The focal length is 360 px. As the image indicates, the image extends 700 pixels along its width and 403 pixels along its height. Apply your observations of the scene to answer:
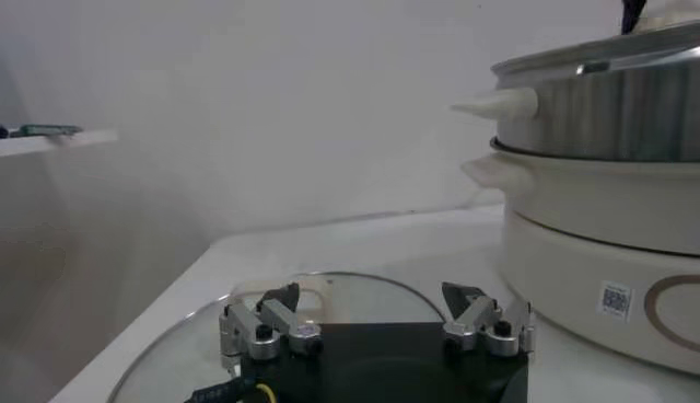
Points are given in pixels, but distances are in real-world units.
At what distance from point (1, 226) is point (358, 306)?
0.731 metres

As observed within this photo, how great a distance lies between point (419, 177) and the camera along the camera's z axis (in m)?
0.636

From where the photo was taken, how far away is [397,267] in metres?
0.452

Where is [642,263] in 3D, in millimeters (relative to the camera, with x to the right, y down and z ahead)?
(188, 38, 231)

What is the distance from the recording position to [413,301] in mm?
362

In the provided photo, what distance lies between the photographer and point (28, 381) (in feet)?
2.524

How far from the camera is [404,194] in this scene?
0.644 meters

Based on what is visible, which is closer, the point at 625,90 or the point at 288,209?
the point at 625,90

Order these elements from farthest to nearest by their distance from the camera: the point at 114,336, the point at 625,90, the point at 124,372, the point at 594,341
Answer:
the point at 114,336
the point at 124,372
the point at 594,341
the point at 625,90

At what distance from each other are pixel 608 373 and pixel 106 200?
2.495 ft

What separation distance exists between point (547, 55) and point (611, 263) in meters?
0.151

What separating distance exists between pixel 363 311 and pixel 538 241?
174 millimetres

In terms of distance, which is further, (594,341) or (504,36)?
(504,36)

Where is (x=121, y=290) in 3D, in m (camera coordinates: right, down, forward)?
(-0.459, 0.170, 0.706)

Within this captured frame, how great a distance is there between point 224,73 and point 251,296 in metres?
0.433

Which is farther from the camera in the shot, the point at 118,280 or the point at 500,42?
the point at 118,280

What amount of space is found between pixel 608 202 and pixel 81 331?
0.922 meters

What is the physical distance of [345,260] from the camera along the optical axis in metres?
0.493

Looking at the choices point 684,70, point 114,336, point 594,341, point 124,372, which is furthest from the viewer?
point 114,336

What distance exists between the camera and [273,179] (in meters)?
0.640

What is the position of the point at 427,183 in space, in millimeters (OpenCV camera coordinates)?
(131, -38, 639)

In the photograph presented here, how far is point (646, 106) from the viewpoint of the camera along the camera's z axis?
20.7 centimetres

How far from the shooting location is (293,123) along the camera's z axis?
612 mm
